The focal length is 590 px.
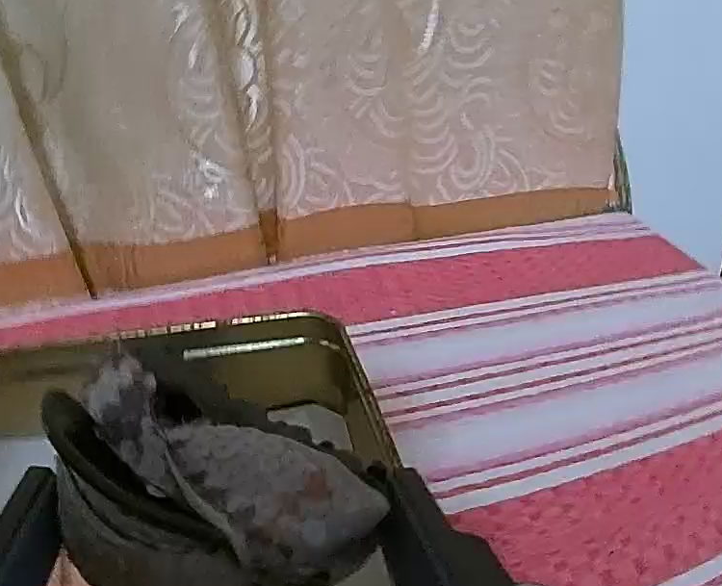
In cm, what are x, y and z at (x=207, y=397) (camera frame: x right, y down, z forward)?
(-2.9, 2.0, 11.0)

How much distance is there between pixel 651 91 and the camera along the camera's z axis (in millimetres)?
459

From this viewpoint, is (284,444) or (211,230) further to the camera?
(211,230)

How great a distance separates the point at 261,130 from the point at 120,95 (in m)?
0.077

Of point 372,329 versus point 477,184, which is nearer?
point 372,329

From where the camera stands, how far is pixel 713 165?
0.517m

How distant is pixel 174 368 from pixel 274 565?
4.5cm

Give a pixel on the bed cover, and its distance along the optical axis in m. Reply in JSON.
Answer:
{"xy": [646, 431], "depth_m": 0.228}

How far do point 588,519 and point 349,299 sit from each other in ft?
0.567

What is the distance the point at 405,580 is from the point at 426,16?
283 mm

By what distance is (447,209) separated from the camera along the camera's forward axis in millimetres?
373

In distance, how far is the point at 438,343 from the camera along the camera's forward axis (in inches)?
11.13

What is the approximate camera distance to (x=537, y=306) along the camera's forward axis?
0.311 metres

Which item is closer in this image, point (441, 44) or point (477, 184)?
point (441, 44)

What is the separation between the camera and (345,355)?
192 millimetres

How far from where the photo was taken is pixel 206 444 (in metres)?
0.100

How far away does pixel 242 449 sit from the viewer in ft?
0.332

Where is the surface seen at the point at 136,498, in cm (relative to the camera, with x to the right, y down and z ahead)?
(-3.7, 3.5, 9.1)
